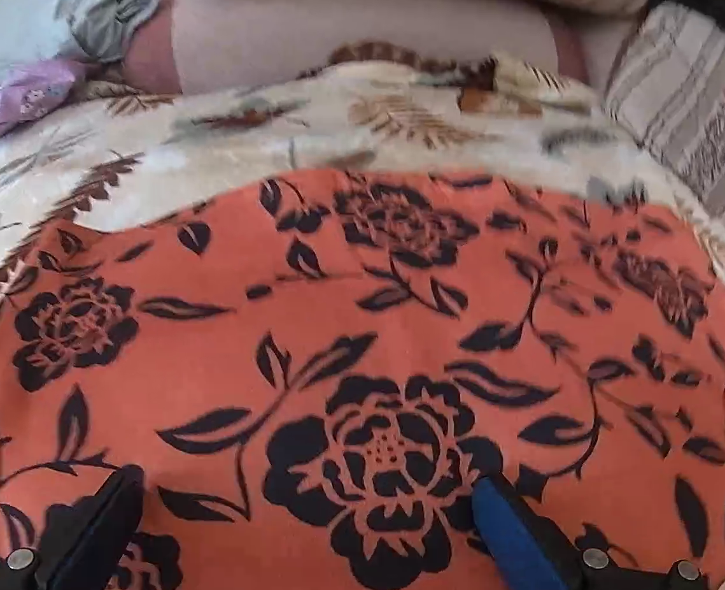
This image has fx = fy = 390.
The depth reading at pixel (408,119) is 38.1 cm.
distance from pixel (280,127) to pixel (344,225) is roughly 21.1 cm
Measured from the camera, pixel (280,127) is 35.2 cm away.
